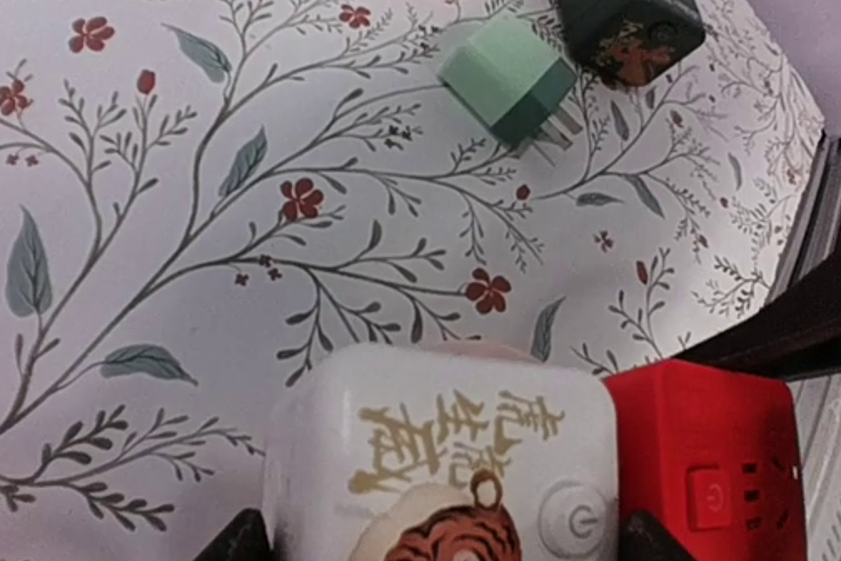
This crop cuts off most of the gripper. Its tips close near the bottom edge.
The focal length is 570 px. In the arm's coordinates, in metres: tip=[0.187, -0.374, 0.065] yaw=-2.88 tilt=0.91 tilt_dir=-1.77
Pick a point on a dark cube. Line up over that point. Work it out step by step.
Dark cube: pixel (626, 2)
Where the gripper would land: (444, 547)
Error right in the picture: about 0.112 m
Error up in the picture: about 0.210 m
Picture right, in the arm's axes = (cos(yaw), sin(yaw)) = (cos(-2.88), sin(-2.88)) = (-0.966, -0.259)
Picture up, in the arm's axes = (-sin(yaw), cos(yaw)) = (0.259, -0.966)
Move = error right * picture right + error up * picture up = 0.112 * (-0.966, -0.259) + 0.210 * (0.259, -0.966) = (-0.054, -0.232) m
Target = tip + move = (0.187, -0.374) + (-0.054, -0.232) = (0.133, -0.606) m
Distance to move = sqrt((-0.054)^2 + (-0.232)^2) = 0.238 m
Lined up already (within 0.02 m)? 0.238 >= 0.02, so no
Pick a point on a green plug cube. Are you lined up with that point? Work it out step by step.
Green plug cube: pixel (511, 80)
Where the gripper would land: (444, 547)
Error right in the picture: about 0.056 m
Error up in the picture: about 0.152 m
Picture right, in the arm's axes = (cos(yaw), sin(yaw)) = (cos(-2.88), sin(-2.88)) = (-0.966, -0.259)
Picture up, in the arm's axes = (-sin(yaw), cos(yaw)) = (0.259, -0.966)
Move = error right * picture right + error up * picture up = 0.056 * (-0.966, -0.259) + 0.152 * (0.259, -0.966) = (-0.015, -0.161) m
Target = tip + move = (0.187, -0.374) + (-0.015, -0.161) = (0.172, -0.535) m
Distance to move = sqrt((-0.015)^2 + (-0.161)^2) = 0.162 m
Lined up (within 0.02 m)? 0.162 >= 0.02, so no
